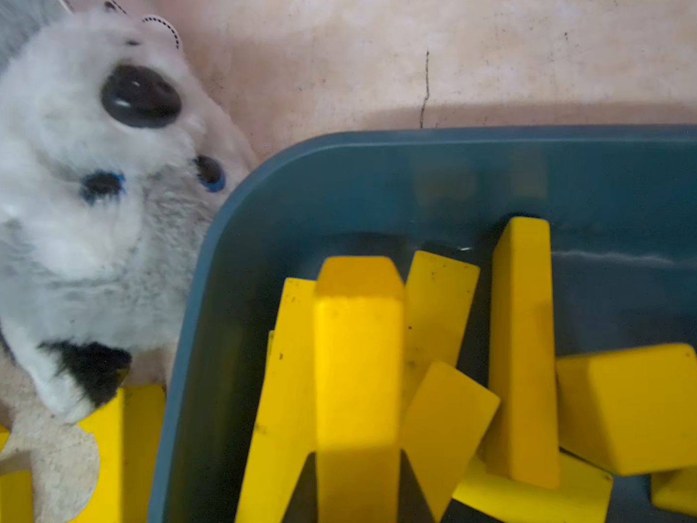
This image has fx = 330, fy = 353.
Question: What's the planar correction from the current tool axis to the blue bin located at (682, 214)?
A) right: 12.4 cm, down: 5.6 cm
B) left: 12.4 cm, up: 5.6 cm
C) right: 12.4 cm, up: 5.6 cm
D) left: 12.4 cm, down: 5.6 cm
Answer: C)

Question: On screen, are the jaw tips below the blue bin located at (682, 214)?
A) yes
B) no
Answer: A)

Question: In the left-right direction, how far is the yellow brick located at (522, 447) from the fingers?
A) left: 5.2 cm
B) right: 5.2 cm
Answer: B)

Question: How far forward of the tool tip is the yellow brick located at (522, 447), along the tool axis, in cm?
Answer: 1.0 cm

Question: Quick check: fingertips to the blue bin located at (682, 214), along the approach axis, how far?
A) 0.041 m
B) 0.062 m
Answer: B)

